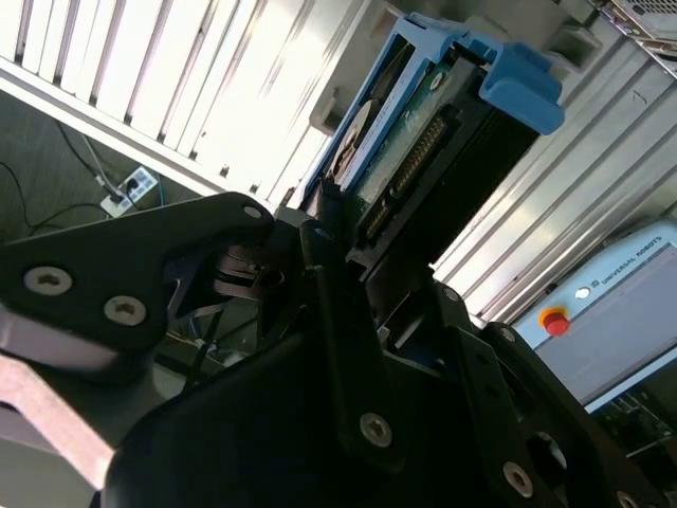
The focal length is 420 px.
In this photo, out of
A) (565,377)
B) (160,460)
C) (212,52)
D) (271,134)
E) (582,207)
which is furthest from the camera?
(565,377)

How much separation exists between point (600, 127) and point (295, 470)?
0.522 m

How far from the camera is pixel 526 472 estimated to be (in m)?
0.072

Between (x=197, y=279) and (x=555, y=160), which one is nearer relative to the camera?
(x=197, y=279)

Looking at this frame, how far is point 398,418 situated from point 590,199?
53.2cm

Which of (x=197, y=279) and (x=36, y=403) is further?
(x=197, y=279)

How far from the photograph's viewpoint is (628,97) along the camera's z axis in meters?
0.439

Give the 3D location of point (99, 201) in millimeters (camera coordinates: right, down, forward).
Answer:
(-831, -177, 1464)

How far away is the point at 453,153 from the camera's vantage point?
11.3 centimetres

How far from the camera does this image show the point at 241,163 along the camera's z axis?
1.628 ft

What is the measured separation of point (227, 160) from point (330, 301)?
444 mm

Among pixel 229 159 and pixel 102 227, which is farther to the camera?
pixel 229 159

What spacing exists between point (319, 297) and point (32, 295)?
5.0 centimetres

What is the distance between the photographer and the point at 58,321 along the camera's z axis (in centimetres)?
6.2

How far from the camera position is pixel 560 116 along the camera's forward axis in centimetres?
10.0

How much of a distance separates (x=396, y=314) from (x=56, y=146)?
1.597 meters

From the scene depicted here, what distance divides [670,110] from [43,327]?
0.577 meters

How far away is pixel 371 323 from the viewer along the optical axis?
0.292ft

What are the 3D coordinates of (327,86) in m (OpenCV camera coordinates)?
(-0.010, -0.174, 0.441)

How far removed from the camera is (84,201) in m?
1.466

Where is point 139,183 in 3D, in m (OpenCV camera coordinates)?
(-0.662, -0.230, 1.401)

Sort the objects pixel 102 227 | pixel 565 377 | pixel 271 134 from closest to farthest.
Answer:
1. pixel 102 227
2. pixel 271 134
3. pixel 565 377

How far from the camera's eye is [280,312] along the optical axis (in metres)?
0.107
